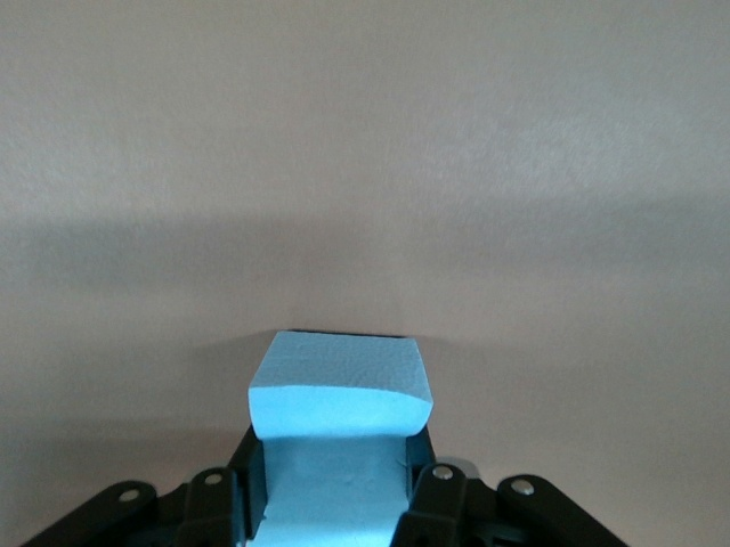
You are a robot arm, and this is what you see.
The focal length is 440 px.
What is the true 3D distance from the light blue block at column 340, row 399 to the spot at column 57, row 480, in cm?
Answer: 16.0 cm
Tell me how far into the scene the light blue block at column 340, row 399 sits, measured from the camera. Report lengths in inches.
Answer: 5.4 in
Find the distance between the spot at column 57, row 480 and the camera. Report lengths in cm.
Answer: 20.1 cm
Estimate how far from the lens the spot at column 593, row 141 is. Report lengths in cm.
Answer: 18.9 cm
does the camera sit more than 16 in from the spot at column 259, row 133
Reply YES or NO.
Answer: NO
